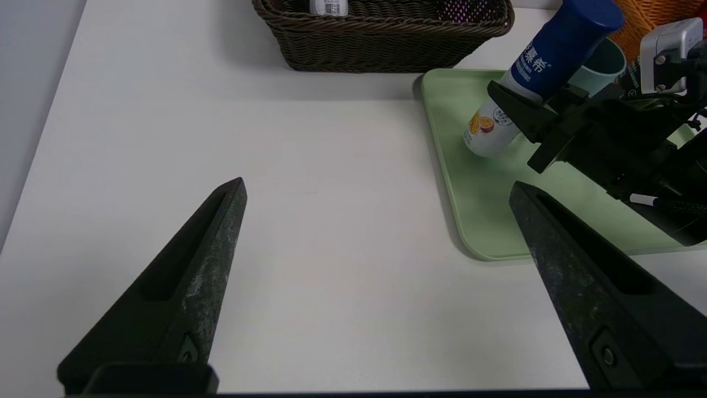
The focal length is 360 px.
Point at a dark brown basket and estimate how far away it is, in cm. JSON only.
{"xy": [399, 36], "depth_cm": 39.9}
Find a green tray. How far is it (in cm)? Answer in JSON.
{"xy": [479, 177], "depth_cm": 41.6}
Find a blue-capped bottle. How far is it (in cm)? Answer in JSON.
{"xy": [563, 45], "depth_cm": 28.6}
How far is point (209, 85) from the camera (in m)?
0.43
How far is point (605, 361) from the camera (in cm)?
7.9
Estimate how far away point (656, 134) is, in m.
0.27
